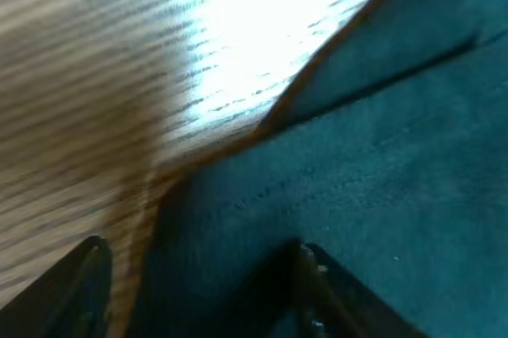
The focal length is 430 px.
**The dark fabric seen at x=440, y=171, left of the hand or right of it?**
Right

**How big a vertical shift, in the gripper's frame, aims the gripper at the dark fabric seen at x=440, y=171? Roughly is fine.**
2 millimeters up

